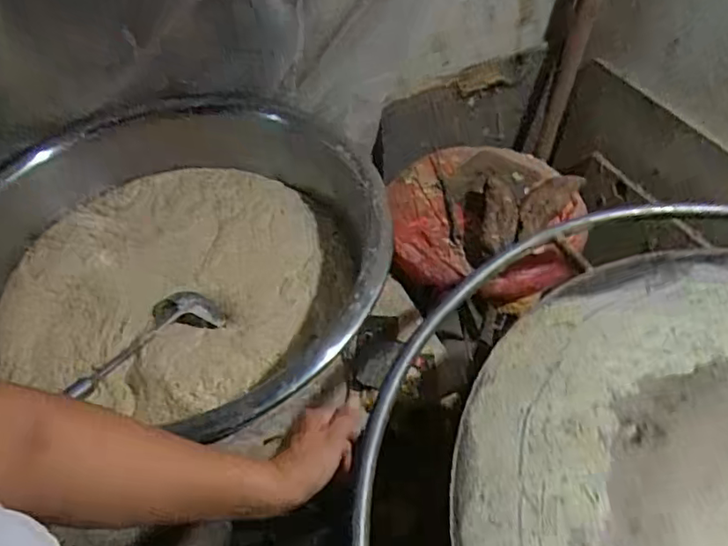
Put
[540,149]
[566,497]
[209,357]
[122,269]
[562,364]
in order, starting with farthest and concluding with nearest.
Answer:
1. [540,149]
2. [122,269]
3. [209,357]
4. [562,364]
5. [566,497]

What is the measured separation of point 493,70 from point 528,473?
0.90m

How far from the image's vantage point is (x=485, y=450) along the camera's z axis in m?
0.54

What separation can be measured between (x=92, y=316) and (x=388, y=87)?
66.0 centimetres

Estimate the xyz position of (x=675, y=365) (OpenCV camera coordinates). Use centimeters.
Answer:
(31.4, 9.3, 60.3)

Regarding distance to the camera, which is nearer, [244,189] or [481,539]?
[481,539]

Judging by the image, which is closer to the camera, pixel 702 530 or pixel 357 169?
pixel 702 530

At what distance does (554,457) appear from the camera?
54.5 centimetres

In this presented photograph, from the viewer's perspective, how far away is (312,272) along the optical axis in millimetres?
876

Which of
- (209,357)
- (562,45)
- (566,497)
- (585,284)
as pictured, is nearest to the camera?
(566,497)

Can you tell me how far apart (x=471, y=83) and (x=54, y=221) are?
81.4cm

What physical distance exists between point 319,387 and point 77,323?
345mm

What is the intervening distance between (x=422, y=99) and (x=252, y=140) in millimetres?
357

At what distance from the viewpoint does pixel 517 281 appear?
2.900 ft

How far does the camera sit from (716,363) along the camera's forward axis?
603 millimetres

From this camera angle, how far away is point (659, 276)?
2.223 feet

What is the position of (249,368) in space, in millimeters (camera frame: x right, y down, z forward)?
(-146, 121, 752)

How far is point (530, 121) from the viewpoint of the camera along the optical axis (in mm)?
1379

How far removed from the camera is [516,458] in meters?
0.54

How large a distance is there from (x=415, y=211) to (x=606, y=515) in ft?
1.85

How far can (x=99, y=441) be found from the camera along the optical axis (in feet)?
1.38

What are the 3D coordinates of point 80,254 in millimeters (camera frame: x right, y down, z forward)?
(-440, -28, 915)
